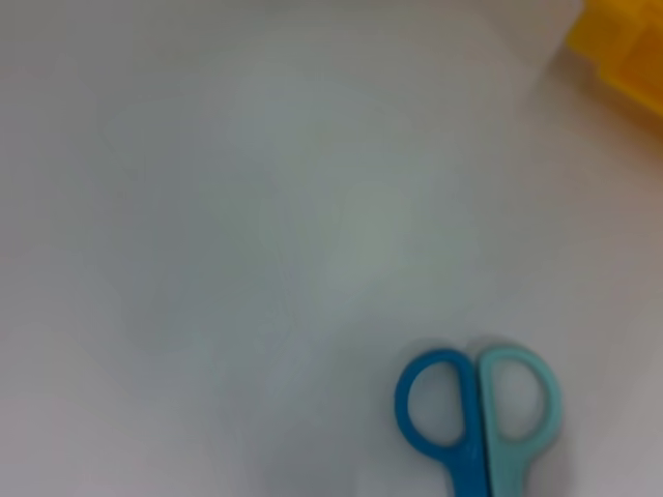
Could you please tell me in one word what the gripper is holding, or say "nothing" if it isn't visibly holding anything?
Nothing
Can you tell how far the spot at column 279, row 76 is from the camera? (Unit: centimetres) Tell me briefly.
Estimated at 22.4 cm.
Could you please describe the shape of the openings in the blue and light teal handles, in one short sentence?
The openings are rounded, roughly D-shaped loops.
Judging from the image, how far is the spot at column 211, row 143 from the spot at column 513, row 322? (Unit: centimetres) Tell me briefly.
Around 12.1 cm.
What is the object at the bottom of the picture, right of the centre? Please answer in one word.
Scissors
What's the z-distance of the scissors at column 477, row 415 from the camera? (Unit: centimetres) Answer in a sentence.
Its depth is about 20.0 cm.
